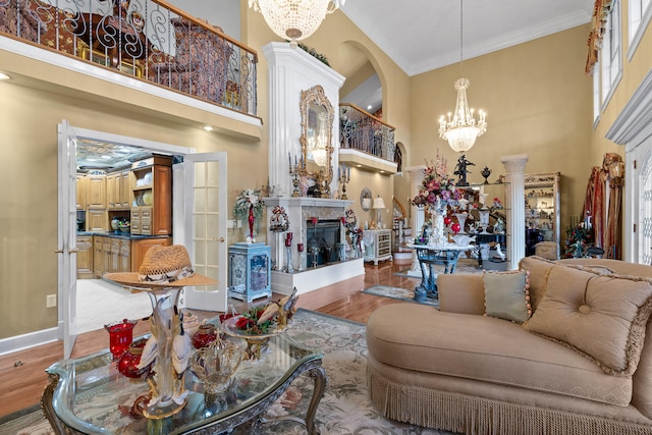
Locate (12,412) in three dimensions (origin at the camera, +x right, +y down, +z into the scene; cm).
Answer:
(-208, 129, 200)

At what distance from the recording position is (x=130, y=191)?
652 centimetres

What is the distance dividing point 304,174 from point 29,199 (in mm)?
3739

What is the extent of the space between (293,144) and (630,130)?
4.57 meters

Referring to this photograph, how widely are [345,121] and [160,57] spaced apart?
4111 millimetres

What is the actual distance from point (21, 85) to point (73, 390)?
10.5 ft

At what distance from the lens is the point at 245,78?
195 inches

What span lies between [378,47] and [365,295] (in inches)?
282

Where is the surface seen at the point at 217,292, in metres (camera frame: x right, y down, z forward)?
(-1.49, 1.04, 4.16)

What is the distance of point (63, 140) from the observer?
9.33 feet

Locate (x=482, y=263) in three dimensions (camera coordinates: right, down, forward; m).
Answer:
(3.73, 1.09, 7.20)

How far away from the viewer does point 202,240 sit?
439 centimetres

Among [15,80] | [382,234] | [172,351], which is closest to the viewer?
[172,351]

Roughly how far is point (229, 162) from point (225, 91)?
3.78ft

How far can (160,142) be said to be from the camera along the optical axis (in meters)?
4.10

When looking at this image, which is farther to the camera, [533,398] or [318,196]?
[318,196]

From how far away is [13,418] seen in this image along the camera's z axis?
1.94 m

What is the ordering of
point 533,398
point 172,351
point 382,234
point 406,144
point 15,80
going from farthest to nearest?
point 406,144, point 382,234, point 15,80, point 533,398, point 172,351

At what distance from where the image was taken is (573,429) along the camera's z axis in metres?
1.54

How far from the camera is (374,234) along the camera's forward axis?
25.9ft

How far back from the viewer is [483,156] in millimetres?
8844

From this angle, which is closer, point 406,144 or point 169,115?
point 169,115

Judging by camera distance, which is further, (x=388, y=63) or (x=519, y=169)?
(x=388, y=63)
